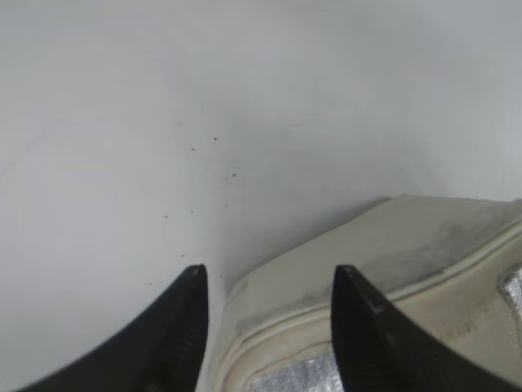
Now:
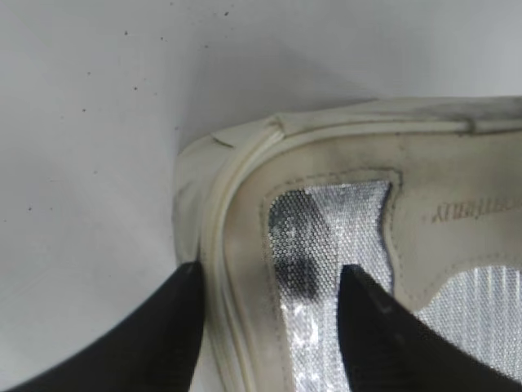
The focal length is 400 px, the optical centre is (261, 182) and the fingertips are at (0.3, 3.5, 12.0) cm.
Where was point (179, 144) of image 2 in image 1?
[226, 285]
